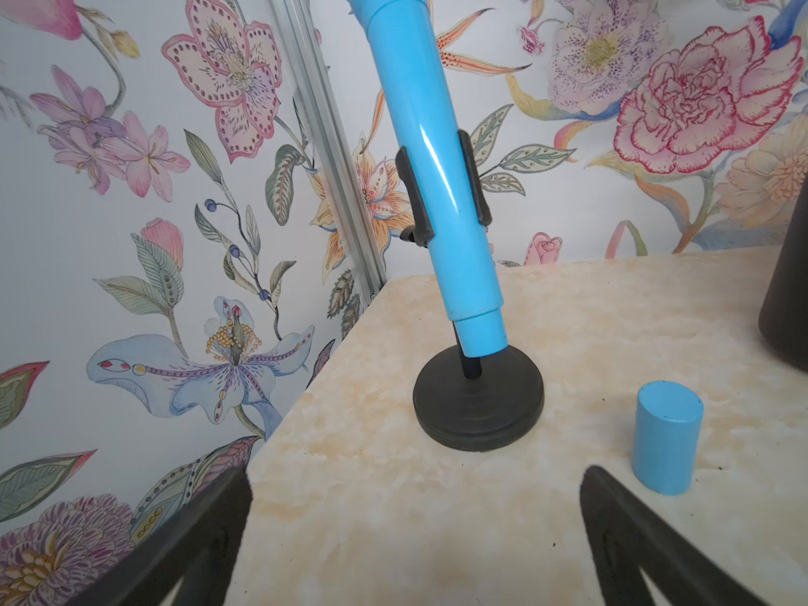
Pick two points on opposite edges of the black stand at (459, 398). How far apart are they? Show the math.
Physical span ≈ 10.4 cm
Opposite edges: (412, 398), (544, 398)
Apparent span = 544 − 412 = 132 px
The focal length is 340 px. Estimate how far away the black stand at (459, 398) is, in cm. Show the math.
Distance = focal length × physical span ÷ apparent span = 340 × 10.4 ÷ 132 = 26.8 cm
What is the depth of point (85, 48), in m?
0.256
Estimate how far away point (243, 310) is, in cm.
37.1
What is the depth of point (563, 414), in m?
0.259
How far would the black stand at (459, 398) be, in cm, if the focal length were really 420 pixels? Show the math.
Distance = focal length × physical span ÷ apparent span = 420 × 10.4 ÷ 132 = 33.1 cm
